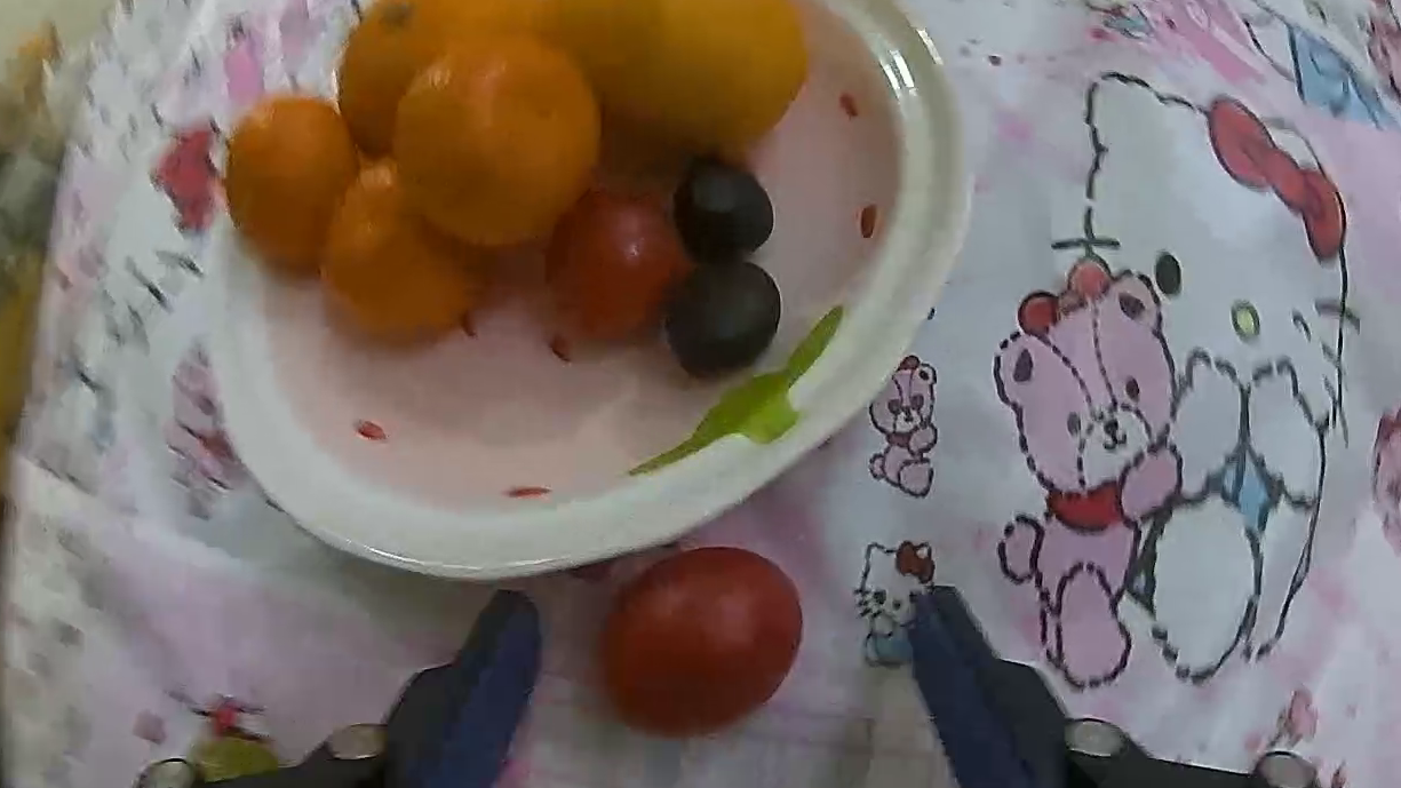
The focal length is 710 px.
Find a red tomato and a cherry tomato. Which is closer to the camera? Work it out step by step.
Red tomato: pixel (699, 639), depth ~ 11.4 cm
Cherry tomato: pixel (617, 257), depth ~ 14.1 cm
Comparison: 11.4 < 14.1
Closer to the camera: red tomato
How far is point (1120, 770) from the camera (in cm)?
6.7
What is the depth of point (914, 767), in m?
0.117
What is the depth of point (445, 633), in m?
0.143
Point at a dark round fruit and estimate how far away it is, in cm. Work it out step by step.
Location: (725, 309)
Edges: (665, 331), (781, 301)
Size in the image = sqrt((781 - 665)**2 + (331 - 301)**2) = 120 px
Real size ~ 2.4 cm
Depth = focal length * real size / size in the image = 710 * 2.4 / 120 = 14.2 cm
